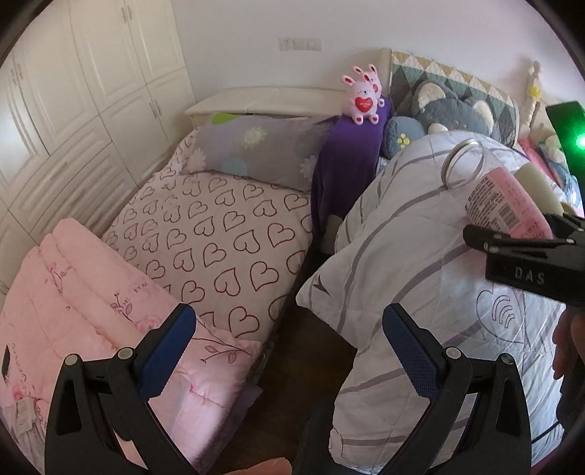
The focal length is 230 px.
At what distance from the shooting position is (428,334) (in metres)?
0.074

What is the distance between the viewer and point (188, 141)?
1088mm

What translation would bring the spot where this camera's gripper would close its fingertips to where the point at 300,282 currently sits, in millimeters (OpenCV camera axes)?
(42, 97, 563)

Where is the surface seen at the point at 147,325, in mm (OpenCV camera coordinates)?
(-289, 176, 378)

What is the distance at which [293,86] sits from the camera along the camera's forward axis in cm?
115.3

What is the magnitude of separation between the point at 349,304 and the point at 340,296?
19mm

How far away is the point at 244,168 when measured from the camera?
0.886 m

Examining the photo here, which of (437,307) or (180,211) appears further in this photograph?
(180,211)

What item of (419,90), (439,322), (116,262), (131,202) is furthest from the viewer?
(131,202)

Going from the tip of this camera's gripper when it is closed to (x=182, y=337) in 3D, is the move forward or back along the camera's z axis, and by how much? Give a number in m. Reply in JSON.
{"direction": "back", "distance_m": 0.041}

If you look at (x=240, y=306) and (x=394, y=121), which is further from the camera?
(x=394, y=121)

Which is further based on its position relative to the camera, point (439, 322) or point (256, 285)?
point (256, 285)

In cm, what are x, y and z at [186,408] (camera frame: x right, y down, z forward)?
(-18.8, 31.2, 30.1)

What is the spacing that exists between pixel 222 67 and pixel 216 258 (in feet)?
4.498

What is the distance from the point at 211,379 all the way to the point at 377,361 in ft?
1.056

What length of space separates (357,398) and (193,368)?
306 millimetres

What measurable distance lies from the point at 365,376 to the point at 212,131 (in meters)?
1.083

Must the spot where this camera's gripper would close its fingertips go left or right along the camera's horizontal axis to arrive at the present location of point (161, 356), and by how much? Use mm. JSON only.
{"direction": "left", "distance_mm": 49}

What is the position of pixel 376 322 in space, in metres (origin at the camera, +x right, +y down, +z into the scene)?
(0.082, 0.075, 0.188)

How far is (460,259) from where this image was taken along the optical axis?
0.146 meters

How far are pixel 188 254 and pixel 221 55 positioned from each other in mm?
1370

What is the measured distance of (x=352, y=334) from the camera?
0.260 meters

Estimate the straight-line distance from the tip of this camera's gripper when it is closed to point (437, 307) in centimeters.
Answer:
11.2

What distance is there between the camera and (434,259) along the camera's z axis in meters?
0.153

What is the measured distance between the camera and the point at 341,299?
269 millimetres

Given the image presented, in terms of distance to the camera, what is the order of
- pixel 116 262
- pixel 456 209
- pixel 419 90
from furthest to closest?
pixel 419 90
pixel 116 262
pixel 456 209

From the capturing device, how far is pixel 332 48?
33.85 inches
